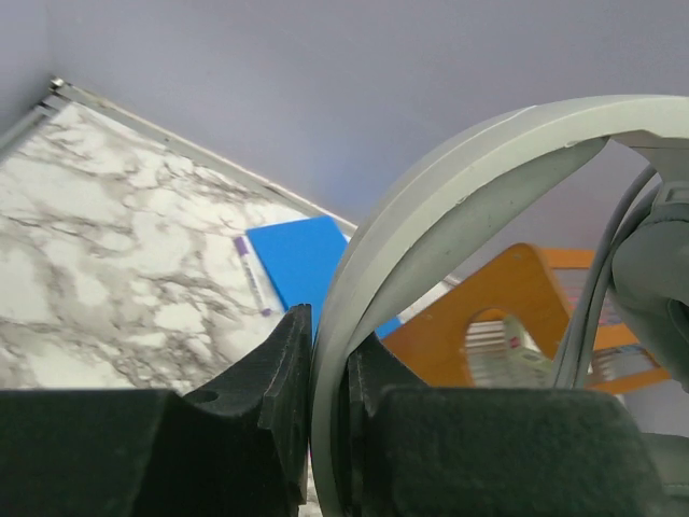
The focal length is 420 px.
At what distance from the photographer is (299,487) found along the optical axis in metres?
0.103

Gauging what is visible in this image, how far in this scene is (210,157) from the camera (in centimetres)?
66.5

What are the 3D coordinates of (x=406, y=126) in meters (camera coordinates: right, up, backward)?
(0.080, 0.188, -0.577)

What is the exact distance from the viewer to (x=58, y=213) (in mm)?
505

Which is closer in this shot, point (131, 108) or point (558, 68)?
point (558, 68)

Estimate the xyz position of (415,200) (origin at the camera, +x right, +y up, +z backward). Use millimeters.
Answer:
(16, 15, -100)

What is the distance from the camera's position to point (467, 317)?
1.438ft

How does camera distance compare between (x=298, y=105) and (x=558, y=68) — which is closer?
(x=558, y=68)

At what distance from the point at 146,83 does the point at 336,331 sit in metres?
0.641

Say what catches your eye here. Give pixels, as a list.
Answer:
- band (452, 172)

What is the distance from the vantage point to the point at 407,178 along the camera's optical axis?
111 millimetres

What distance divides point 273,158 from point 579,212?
476 mm

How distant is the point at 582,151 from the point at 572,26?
17.64 inches

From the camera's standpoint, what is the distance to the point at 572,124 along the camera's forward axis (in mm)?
96

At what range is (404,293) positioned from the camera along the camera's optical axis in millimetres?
108

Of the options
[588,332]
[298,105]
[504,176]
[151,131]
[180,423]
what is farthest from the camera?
[151,131]

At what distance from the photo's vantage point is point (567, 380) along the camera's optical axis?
170 mm

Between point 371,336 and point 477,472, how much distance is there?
0.260 ft
